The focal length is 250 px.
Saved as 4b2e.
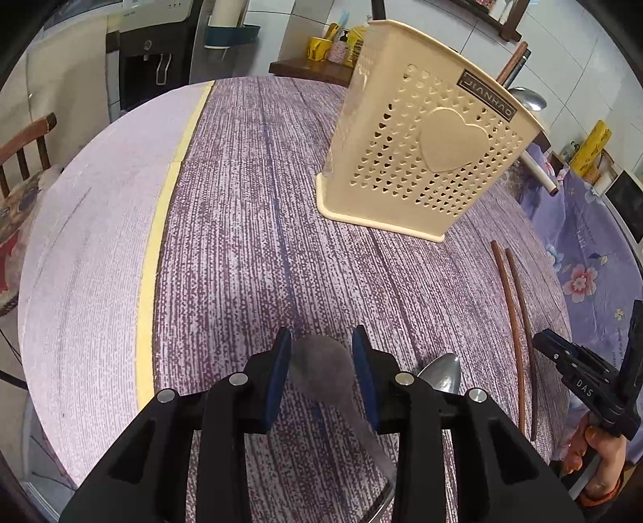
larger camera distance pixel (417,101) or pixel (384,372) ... pixel (417,101)
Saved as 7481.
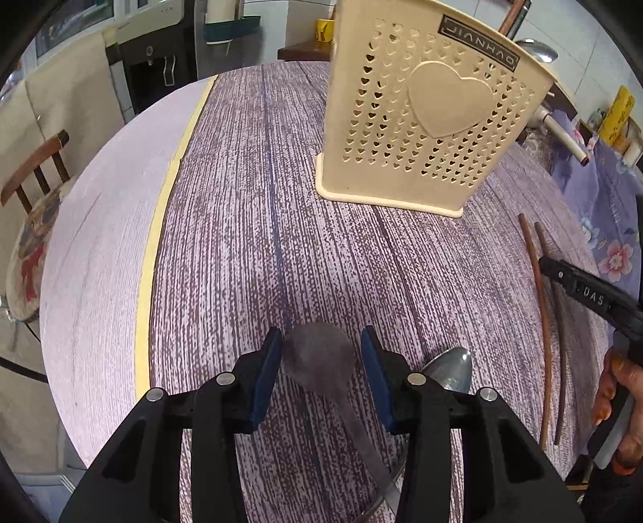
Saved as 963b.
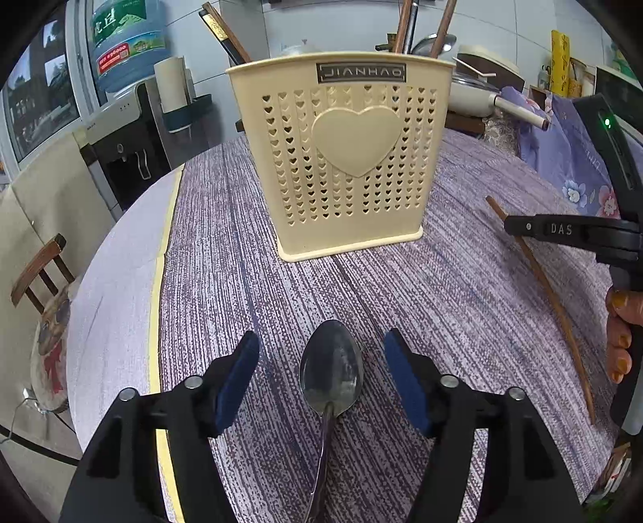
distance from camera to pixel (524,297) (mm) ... 157
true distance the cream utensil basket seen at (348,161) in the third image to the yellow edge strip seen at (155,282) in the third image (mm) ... 209
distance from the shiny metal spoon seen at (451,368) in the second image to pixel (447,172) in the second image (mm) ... 132
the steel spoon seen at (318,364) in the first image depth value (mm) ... 131
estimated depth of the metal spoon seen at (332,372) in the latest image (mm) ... 122
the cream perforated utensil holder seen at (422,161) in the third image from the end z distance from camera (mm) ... 149
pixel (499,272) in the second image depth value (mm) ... 170
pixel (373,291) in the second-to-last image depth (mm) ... 148
